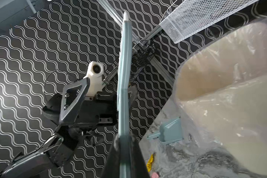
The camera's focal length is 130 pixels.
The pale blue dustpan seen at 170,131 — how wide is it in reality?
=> 0.113 m
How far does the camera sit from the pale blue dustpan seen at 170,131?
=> 0.631 m
